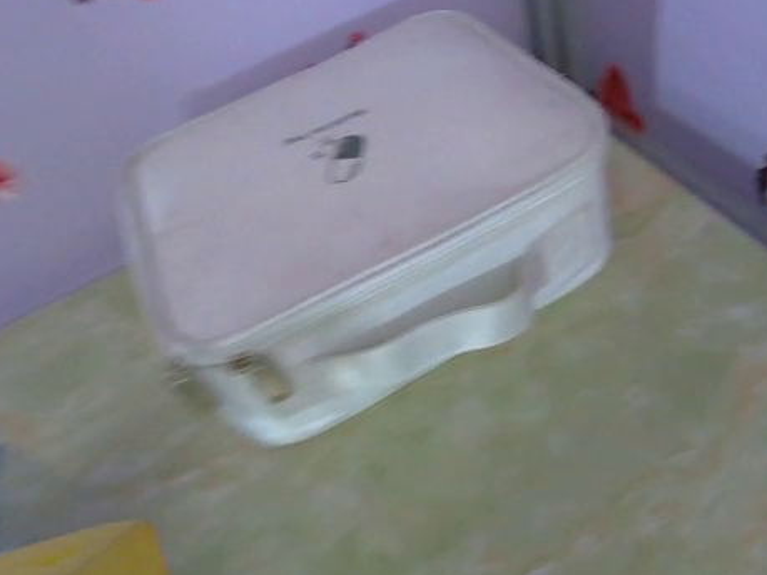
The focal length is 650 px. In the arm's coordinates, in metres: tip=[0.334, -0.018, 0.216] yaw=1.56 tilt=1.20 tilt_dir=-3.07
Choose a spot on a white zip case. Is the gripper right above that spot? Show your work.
White zip case: pixel (368, 206)
Spot straight below the gripper: below the image
Gap right in the image ≈ -0.079 m
Gap up in the image ≈ 0.225 m
Image right, in the arm's axes = (cos(yaw), sin(yaw)) = (cos(1.56), sin(1.56)) = (0.011, 1.000)
Image up, in the arm's axes = (-sin(yaw), cos(yaw)) = (-1.000, 0.011)
Move = gap right * image right + gap up * image up = -0.079 * (0.011, 1.000) + 0.225 * (-1.000, 0.011) = (-0.226, -0.077) m
New position = tip + move = (0.334, -0.018) + (-0.226, -0.077) = (0.108, -0.095) m
Length of the move = sqrt((-0.226)^2 + (-0.077)^2) = 0.239 m
Lined up (within 0.02 m)? 0.239 >= 0.02, so no
